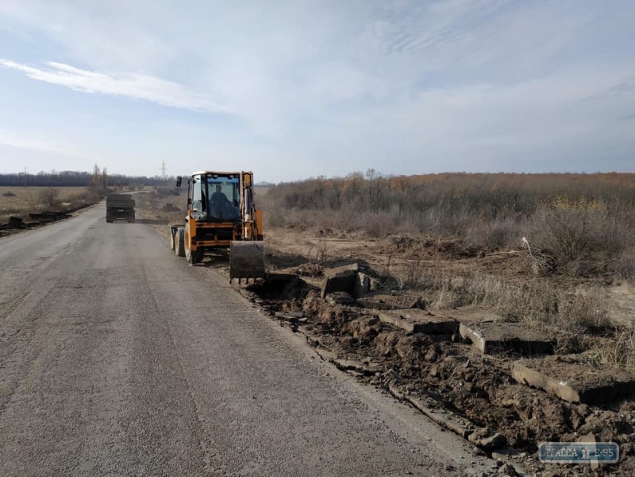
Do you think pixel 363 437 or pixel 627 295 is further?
pixel 627 295

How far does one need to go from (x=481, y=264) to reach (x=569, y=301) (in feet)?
21.8

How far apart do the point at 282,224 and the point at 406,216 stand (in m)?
8.67

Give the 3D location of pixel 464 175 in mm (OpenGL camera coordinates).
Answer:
(15771, 6759, -50531)

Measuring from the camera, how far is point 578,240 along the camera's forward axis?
14.1 metres

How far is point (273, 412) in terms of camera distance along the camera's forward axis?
482cm

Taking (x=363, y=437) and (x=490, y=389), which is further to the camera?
(x=490, y=389)

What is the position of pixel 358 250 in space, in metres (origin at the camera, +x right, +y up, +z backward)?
(1.70, -0.51, -19.67)

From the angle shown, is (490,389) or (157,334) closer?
(490,389)

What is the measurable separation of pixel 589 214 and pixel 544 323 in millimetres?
8967

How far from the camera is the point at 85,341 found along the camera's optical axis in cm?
704

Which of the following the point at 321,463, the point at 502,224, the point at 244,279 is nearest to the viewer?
the point at 321,463

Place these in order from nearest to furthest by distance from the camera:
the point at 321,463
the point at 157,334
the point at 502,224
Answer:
1. the point at 321,463
2. the point at 157,334
3. the point at 502,224

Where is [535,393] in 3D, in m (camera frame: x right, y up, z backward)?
(2.37, -1.69, -5.12)

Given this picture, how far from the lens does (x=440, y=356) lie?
21.1 ft

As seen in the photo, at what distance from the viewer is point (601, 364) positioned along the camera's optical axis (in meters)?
6.10

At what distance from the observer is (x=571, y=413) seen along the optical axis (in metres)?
4.70

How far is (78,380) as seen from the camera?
18.2 feet

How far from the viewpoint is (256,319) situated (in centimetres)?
865

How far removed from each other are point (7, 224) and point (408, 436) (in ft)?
111

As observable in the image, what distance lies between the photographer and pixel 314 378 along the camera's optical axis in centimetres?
578

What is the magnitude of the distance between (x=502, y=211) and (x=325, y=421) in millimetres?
27286

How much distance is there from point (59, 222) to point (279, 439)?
37.1 m
